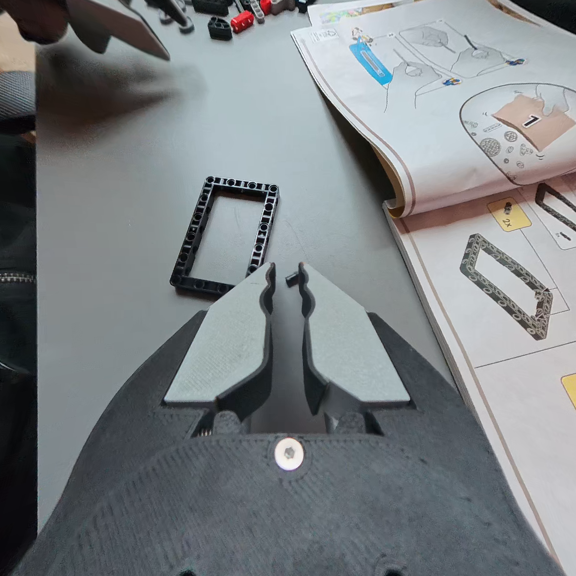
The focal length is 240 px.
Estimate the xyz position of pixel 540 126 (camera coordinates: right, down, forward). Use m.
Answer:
(0.158, -0.101, 0.152)

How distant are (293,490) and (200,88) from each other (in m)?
0.291

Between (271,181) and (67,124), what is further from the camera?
(67,124)

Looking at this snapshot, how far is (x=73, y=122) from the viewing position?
21.3 cm

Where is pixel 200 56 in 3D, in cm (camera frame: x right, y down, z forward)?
(-8.4, -22.2, 23.2)

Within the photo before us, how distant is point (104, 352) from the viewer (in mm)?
152

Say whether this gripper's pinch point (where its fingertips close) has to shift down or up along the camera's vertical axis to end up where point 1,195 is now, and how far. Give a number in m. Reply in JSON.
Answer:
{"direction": "up", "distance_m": 0.058}

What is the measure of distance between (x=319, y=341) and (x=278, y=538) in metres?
0.050

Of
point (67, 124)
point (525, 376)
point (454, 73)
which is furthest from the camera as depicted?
point (67, 124)

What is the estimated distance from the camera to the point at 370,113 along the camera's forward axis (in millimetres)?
180

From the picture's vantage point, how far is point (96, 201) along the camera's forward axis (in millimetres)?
187

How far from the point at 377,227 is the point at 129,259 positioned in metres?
0.178

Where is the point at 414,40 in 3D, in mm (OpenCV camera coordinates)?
(116, -227, 222)

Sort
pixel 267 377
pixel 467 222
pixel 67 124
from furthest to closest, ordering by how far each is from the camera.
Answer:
pixel 67 124 > pixel 467 222 > pixel 267 377

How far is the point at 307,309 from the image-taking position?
0.373 ft

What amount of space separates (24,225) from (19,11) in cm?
15.8

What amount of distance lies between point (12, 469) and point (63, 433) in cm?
4.9

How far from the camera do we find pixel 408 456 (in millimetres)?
49

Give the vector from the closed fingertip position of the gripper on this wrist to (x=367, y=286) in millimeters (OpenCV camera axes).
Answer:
(53, 13, 6)

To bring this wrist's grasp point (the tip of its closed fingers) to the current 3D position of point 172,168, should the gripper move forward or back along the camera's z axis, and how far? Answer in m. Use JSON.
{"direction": "forward", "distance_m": 0.041}

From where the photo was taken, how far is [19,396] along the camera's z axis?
151 millimetres

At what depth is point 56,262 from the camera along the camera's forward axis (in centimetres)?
17.2

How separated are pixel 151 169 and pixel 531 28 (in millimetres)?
346

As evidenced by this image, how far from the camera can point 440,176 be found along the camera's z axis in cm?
14.5

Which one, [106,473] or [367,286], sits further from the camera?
[367,286]

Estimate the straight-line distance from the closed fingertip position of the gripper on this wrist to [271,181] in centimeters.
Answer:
7.7

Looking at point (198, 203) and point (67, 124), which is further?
point (67, 124)
